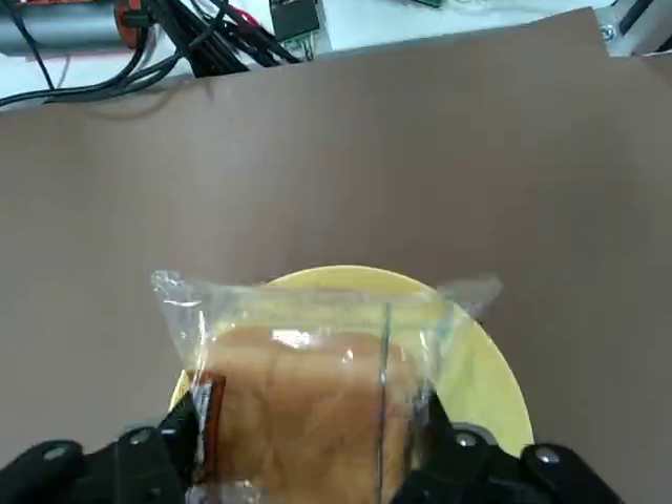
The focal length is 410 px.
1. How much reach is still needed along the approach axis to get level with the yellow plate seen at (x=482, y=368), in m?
about 0.057 metres
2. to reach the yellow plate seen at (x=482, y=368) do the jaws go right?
yes
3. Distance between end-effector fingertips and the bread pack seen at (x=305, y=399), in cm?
about 2.6 centimetres
